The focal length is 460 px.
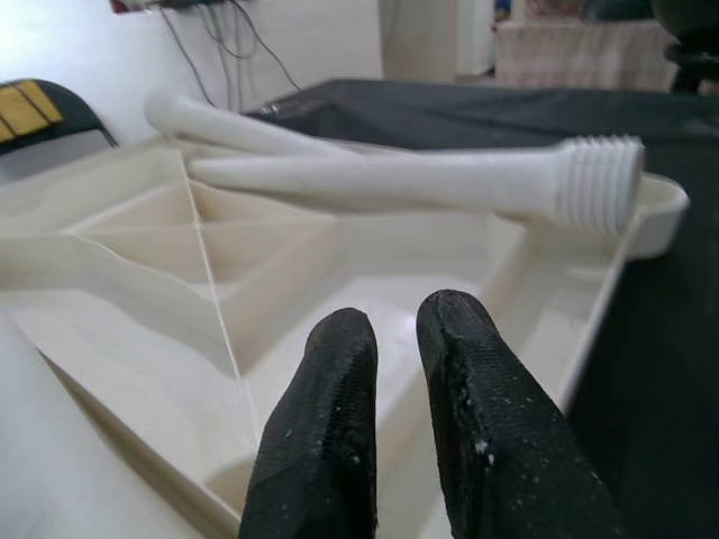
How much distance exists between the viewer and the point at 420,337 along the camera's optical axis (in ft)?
0.309

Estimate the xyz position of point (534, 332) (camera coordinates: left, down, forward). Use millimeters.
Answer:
(-69, 27, 182)

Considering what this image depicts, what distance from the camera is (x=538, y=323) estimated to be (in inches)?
7.31

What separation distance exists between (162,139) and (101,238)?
0.499ft

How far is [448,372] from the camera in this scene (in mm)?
72

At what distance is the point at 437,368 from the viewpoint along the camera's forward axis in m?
0.077

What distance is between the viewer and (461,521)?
2.42 inches

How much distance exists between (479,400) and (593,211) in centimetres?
15.9

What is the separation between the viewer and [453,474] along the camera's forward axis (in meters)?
0.068

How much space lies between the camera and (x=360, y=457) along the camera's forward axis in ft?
0.200

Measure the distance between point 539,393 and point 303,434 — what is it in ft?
0.113

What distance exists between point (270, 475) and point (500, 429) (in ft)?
0.100

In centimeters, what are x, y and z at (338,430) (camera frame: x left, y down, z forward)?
(0.3, 2.2, 6.2)

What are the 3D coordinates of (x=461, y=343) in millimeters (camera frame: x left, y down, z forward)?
(-16, 13, 75)

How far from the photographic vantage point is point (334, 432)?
0.201 feet

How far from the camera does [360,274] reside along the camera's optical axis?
226 mm
